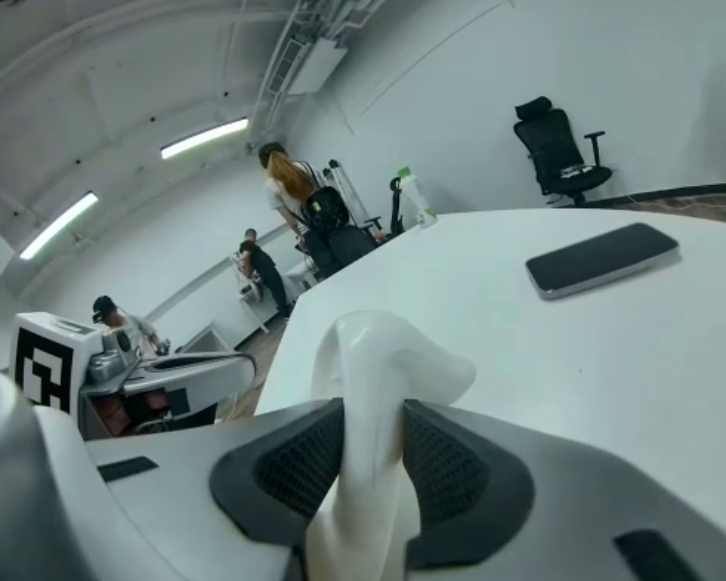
**Has pixel 547,327 got more than 0.09 meters of space between it and the camera?
[A] No [B] Yes**
B

**Which object lies further away from the lens, pixel 351,92 or pixel 331,148?
[A] pixel 331,148 [B] pixel 351,92**
A

**As seen in the photo, which lies farther from the camera: pixel 546,223 or pixel 398,107?
[A] pixel 546,223 [B] pixel 398,107**
B

**depth of pixel 472,271
[A] 0.6 meters [B] 1.0 meters [C] 0.2 meters [D] 0.3 meters**
D

**So how far away from us is pixel 436,167 in this picture?
[A] 10.8 meters [B] 6.6 meters [C] 4.0 meters [D] 2.5 meters**
D

